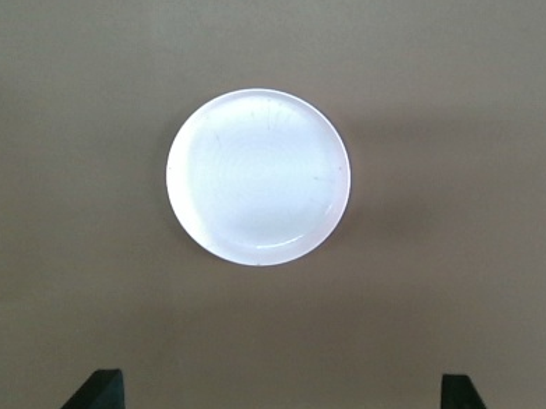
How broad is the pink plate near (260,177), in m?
0.188 m
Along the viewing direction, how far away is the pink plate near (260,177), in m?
0.565 m
